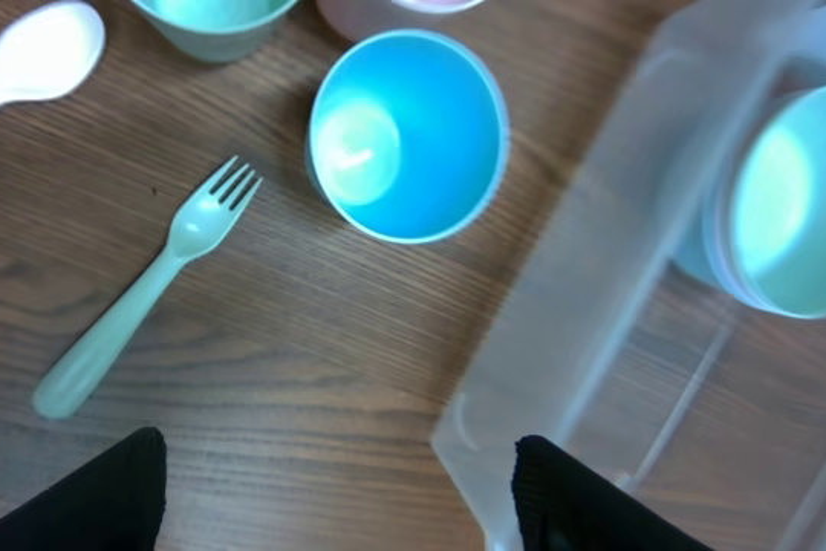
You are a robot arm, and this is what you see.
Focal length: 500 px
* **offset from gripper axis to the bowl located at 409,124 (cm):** right 3, up 3
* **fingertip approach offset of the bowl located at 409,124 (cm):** 19
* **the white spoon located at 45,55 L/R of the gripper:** left
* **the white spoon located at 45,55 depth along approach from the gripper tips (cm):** 17
